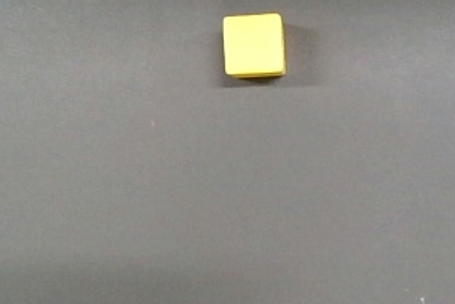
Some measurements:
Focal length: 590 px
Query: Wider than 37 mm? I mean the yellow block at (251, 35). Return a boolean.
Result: True
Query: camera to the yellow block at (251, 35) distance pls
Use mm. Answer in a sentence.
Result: From where the picture was taken, the yellow block at (251, 35) is about 506 mm away.
